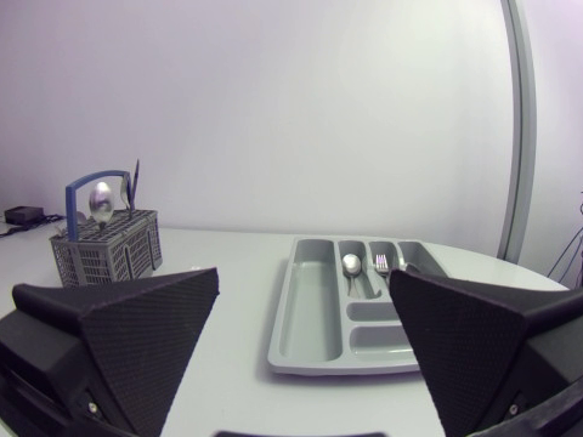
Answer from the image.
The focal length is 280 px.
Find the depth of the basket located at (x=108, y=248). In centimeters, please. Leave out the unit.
35.2
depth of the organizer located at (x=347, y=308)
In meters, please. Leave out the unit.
0.359
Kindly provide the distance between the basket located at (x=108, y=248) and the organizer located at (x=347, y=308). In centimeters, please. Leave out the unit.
36.2
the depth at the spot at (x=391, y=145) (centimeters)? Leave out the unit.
74.4
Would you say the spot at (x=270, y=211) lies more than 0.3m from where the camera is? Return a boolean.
true
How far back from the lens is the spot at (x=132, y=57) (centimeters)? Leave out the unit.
70.2
